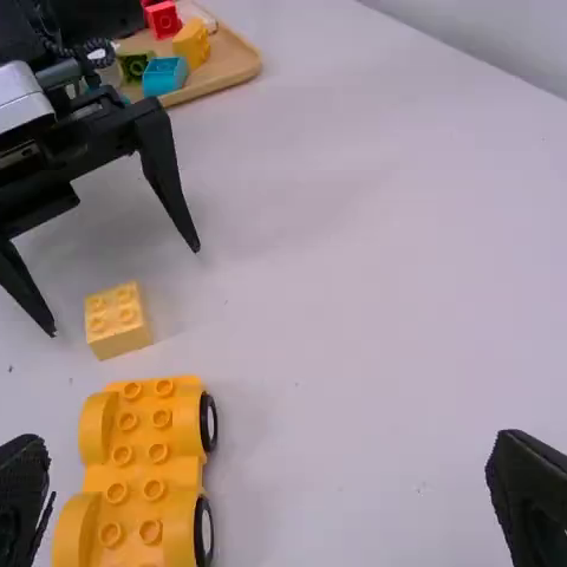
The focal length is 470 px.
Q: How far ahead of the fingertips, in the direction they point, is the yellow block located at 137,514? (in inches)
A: 2.3 in
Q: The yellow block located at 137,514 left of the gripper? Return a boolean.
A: true
